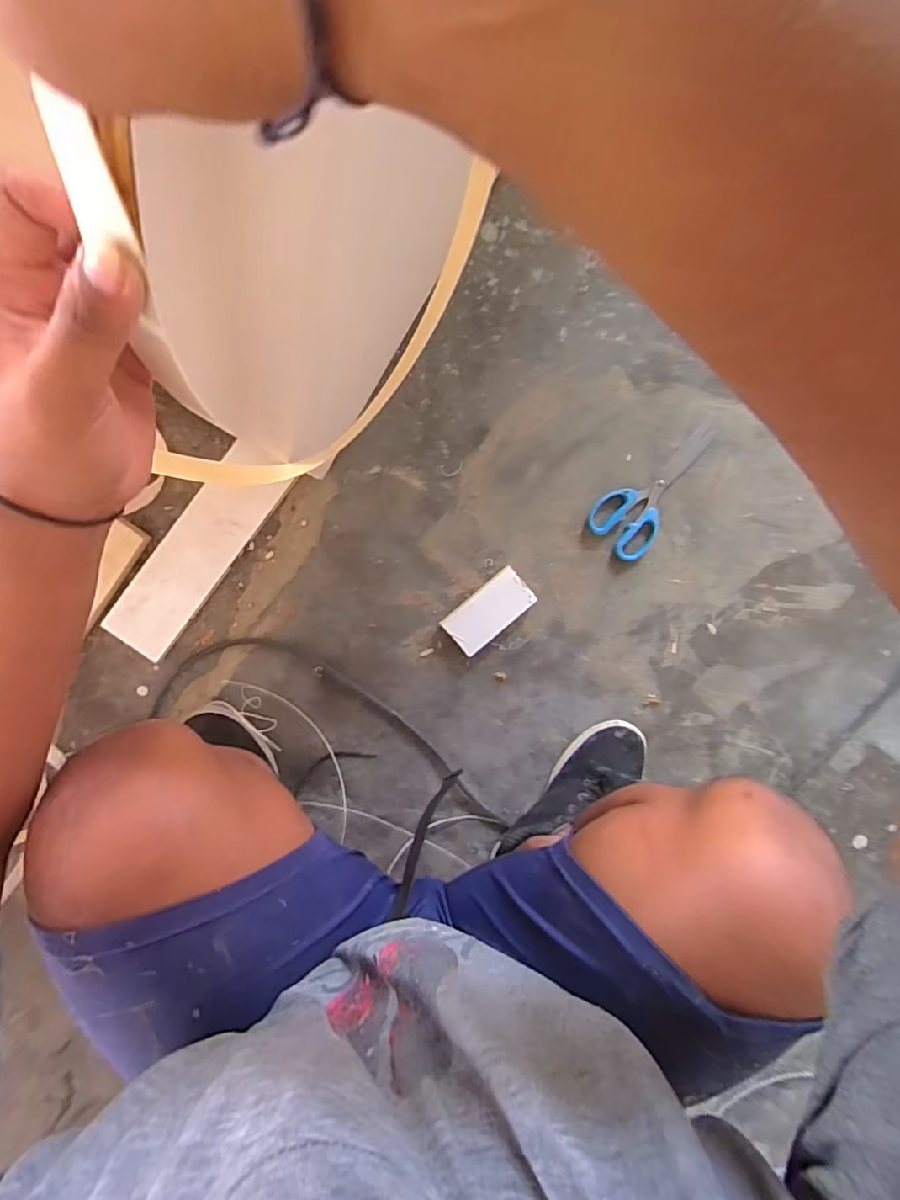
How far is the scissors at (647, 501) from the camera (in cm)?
63.4
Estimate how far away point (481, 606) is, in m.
0.628
